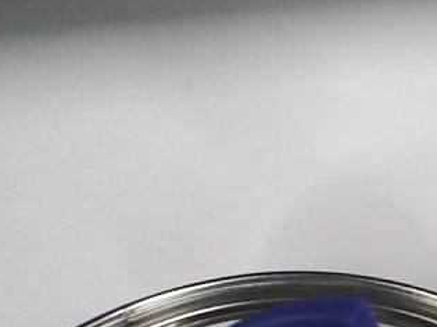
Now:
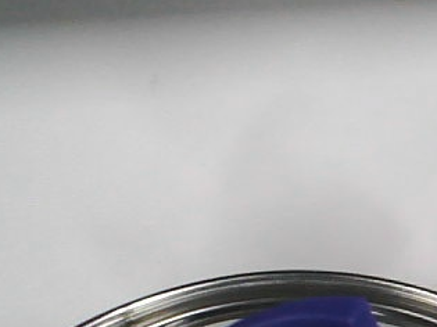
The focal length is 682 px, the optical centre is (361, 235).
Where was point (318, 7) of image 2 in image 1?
[345, 2]
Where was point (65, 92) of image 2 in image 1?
[98, 95]
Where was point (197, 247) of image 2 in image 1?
[230, 246]
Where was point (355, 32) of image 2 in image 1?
[383, 26]
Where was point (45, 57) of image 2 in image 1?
[77, 62]
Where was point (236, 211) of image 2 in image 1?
[268, 209]
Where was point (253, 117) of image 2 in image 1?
[283, 115]
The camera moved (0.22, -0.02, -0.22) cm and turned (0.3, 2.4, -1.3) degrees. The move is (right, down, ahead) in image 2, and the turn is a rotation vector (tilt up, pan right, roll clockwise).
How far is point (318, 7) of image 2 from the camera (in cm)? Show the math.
Same point in image 1: (345, 2)
Lens distortion: small
Without the rotation = (345, 2) rotated by (-0.3, -2.4, 1.3) degrees = (322, 5)
Shift in x = 322 - 318 = 4 px, too small to triangulate
Estimated depth ~ 33.3 cm
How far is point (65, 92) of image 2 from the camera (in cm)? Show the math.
Same point in image 1: (98, 95)
Lens distortion: small
Without the rotation = (98, 95) rotated by (-0.3, -2.4, 1.3) degrees = (68, 90)
Shift in x = 68 - 65 = 3 px, too small to triangulate
Estimated depth ~ 30.4 cm
